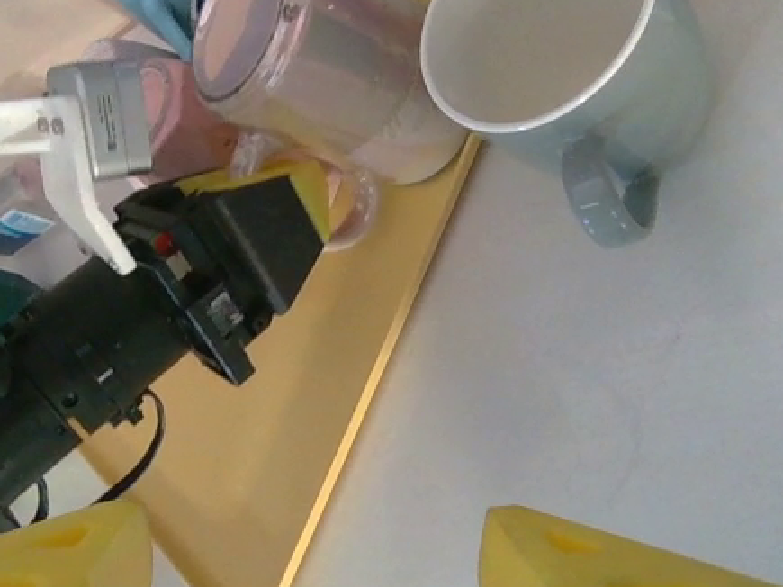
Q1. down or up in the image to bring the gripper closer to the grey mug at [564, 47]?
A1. Up

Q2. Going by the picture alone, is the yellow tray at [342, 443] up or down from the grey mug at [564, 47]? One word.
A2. Down

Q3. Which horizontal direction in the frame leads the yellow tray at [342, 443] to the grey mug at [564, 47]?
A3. Right

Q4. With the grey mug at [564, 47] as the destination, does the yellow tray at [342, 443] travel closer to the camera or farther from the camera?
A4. Closer

